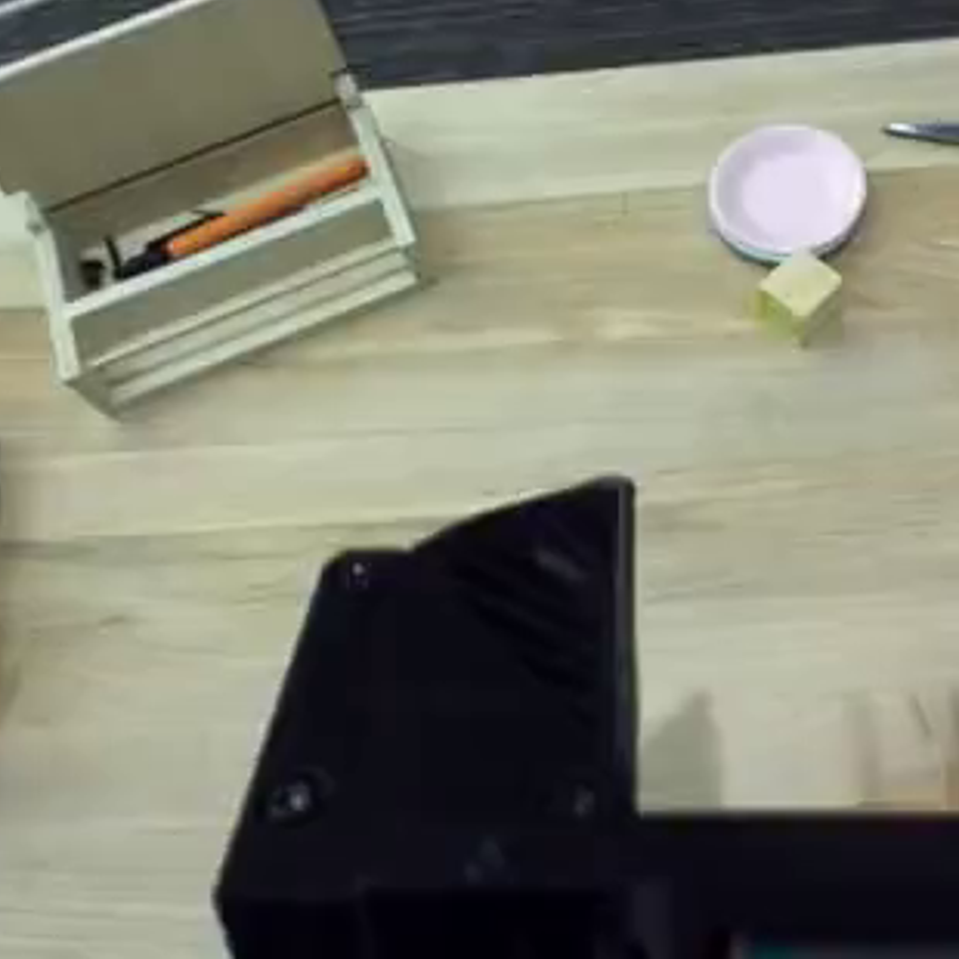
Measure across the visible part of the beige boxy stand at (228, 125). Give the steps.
Actual span: about 18.3 cm
Edges: (28, 207), (349, 76)
Span in the image = sqrt((349 - 28)^2 + (207 - 76)^2) = 347 px
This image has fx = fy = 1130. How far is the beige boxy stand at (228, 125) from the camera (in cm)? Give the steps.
Depth = focal length * actual span / span in the image = 1130 * 18.3 / 347 = 59.6 cm
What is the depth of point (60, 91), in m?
0.556
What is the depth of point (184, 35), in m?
0.557
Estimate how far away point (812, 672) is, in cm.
49.3
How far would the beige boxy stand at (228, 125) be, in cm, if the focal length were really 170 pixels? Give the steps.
Depth = focal length * actual span / span in the image = 170 * 18.3 / 347 = 9.0 cm
